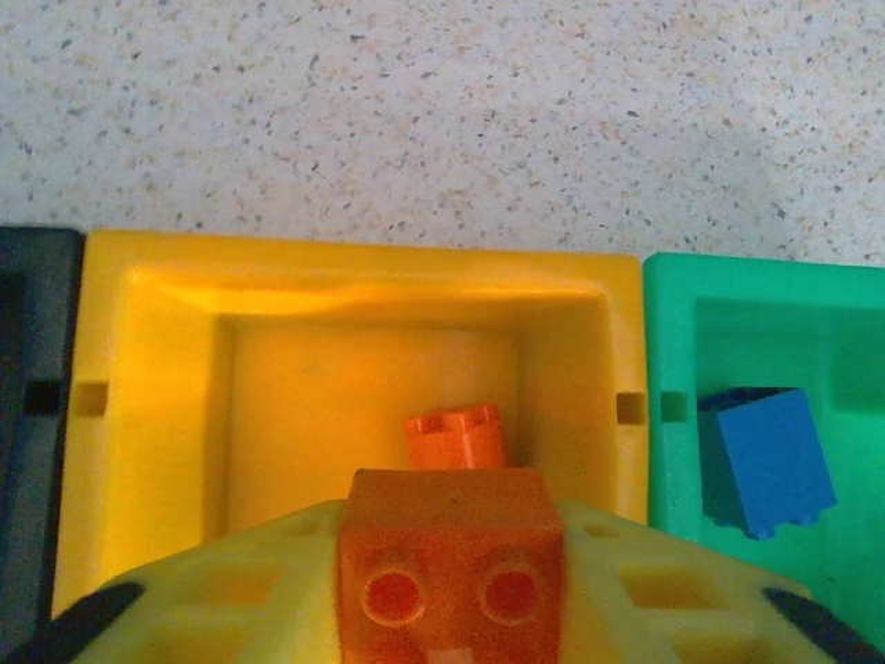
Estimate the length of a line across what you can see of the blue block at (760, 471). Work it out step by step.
Physical size ≈ 4.6 cm
Endpoints: (736, 388), (777, 527)
Size in pixels = √((777 - 736)² + (527 - 388)²) = 145 px
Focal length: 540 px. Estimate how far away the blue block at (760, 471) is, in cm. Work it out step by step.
Distance = focal length · physical size / size in pixels = 540 · 4.6 / 145 = 17.1 cm
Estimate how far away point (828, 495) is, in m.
0.17
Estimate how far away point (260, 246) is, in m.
0.11
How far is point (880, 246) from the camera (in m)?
0.22
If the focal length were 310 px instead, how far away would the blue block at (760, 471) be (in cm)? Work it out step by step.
Distance = focal length · physical size / size in pixels = 310 · 4.6 / 145 = 9.8 cm
